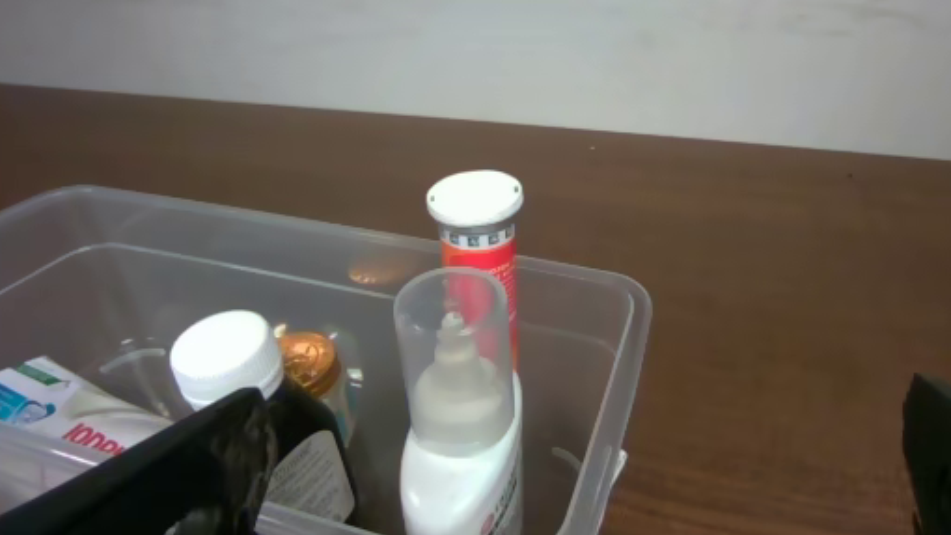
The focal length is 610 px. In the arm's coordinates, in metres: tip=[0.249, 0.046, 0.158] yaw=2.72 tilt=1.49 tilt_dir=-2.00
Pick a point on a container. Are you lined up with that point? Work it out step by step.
Container: pixel (107, 265)
Where the gripper would land if lowered vertically: below the image
Error right in the image ≈ -0.251 m
Error up in the image ≈ 0.204 m
Image right, in the arm's axes = (cos(yaw), sin(yaw)) = (cos(2.72), sin(2.72)) = (-0.912, 0.409)
Image up, in the arm's axes = (-sin(yaw), cos(yaw)) = (-0.409, -0.912)
Move = error right · image right + error up · image up = -0.251 · (-0.912, 0.409) + 0.204 · (-0.409, -0.912) = (0.145, -0.289) m
Target = tip + move = (0.249, 0.046) + (0.145, -0.289) = (0.394, -0.243) m
Distance to move = √(0.145² + (-0.289)²) = 0.323 m
Lined up (within 0.02 m)? 0.323 ≥ 0.02, so no
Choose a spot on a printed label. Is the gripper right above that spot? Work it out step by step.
Printed label: pixel (310, 487)
Where the gripper would land if lowered vertically: below the image
Error right in the image ≈ -0.094 m
Error up in the image ≈ 0.078 m
Image right, in the arm's axes = (cos(yaw), sin(yaw)) = (cos(2.72), sin(2.72)) = (-0.912, 0.409)
Image up, in the arm's axes = (-sin(yaw), cos(yaw)) = (-0.409, -0.912)
Move = error right · image right + error up · image up = -0.094 · (-0.912, 0.409) + 0.078 · (-0.409, -0.912) = (0.054, -0.110) m
Target = tip + move = (0.249, 0.046) + (0.054, -0.110) = (0.303, -0.064) m
Distance to move = √(0.054² + (-0.110)²) = 0.123 m
Lined up (within 0.02 m)? 0.123 ≥ 0.02, so no
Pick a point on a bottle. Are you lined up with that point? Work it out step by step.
Bottle: pixel (226, 356)
Where the gripper would land if lowered vertically: below the image
Error right in the image ≈ -0.106 m
Error up in the image ≈ 0.074 m
Image right, in the arm's axes = (cos(yaw), sin(yaw)) = (cos(2.72), sin(2.72)) = (-0.912, 0.409)
Image up, in the arm's axes = (-sin(yaw), cos(yaw)) = (-0.409, -0.912)
Move = error right · image right + error up · image up = -0.106 · (-0.912, 0.409) + 0.074 · (-0.409, -0.912) = (0.066, -0.111) m
Target = tip + move = (0.249, 0.046) + (0.066, -0.111) = (0.315, -0.065) m
Distance to move = √(0.066² + (-0.111)²) = 0.129 m
Lined up (within 0.02 m)? 0.129 ≥ 0.02, so no
